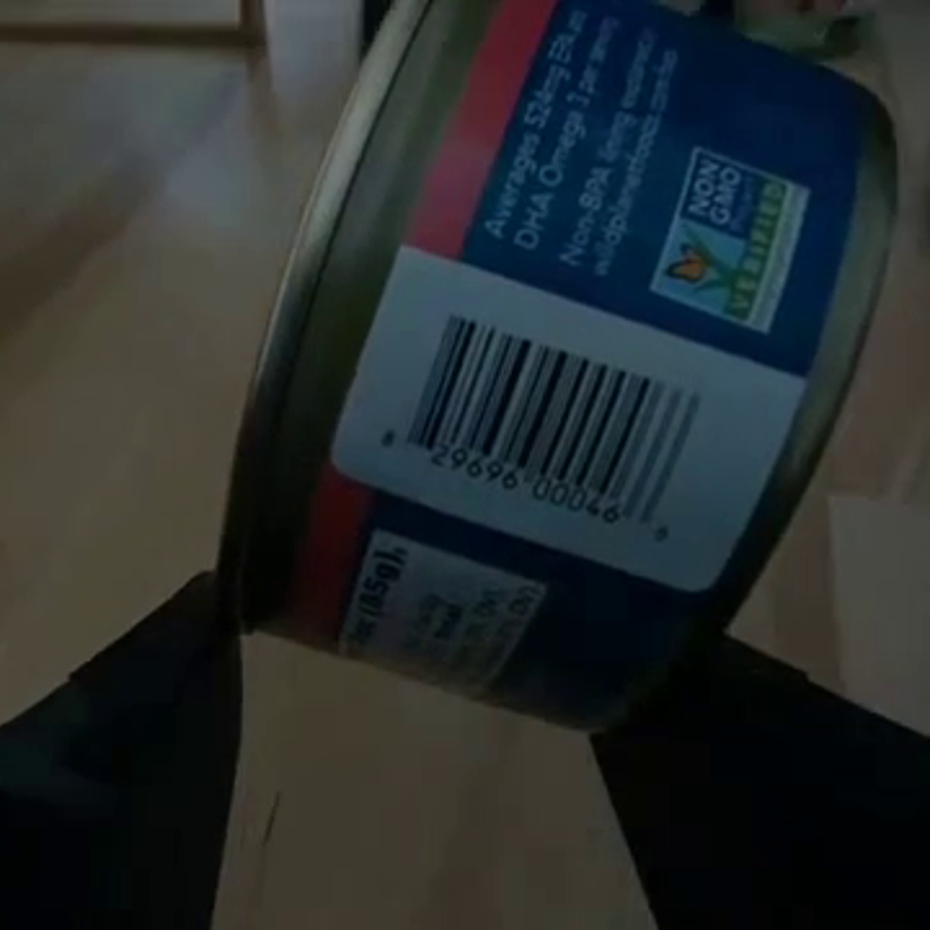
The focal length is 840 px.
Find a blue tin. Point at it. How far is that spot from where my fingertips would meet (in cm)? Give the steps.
Where the fingertips would meet: pixel (422, 619), depth ≈ 11.0 cm
Blue tin: pixel (572, 339), depth ≈ 6.5 cm
Ahead = object depth - fingertip depth = 6.5 - 11.0 = -4.5 cm
Right of the fingertips ≈ 0.7 cm
Down from the fingertips ≈ -2.9 cm
Straight-line distance = √(ahead² + right² + down²) = √((-4.5)² + 0.7² + (-2.9)²) = 5.4 cm
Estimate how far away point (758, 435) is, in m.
0.064
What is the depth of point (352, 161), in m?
0.066
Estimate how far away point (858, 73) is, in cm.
40.1
